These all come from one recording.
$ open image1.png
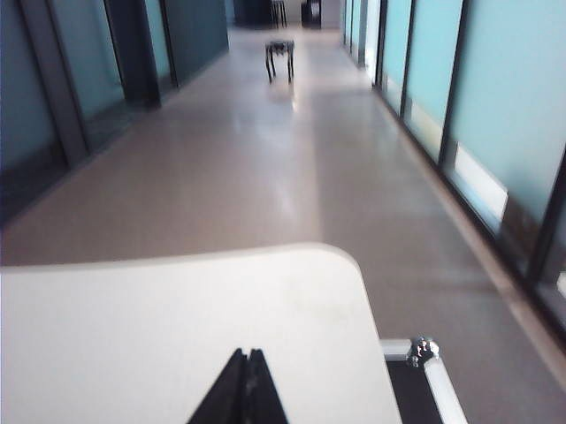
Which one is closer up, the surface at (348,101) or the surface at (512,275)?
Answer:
The surface at (512,275).
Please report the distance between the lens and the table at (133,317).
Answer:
0.34 m.
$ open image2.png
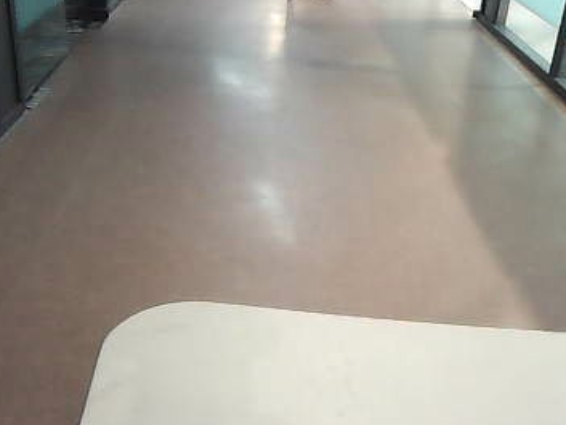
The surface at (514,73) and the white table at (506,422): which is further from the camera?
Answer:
The surface at (514,73).
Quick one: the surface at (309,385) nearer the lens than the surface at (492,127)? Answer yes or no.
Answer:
Yes.
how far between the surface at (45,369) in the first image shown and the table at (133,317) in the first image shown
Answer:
0.07 m.
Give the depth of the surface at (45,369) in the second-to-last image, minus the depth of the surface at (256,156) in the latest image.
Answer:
-2.22 m.
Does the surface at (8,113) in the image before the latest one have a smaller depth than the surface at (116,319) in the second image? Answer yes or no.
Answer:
No.
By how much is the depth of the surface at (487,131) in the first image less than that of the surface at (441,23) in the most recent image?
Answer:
2.66 m.
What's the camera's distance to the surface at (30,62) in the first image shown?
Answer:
2.16 m.
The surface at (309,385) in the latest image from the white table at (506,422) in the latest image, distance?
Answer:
0.10 m.
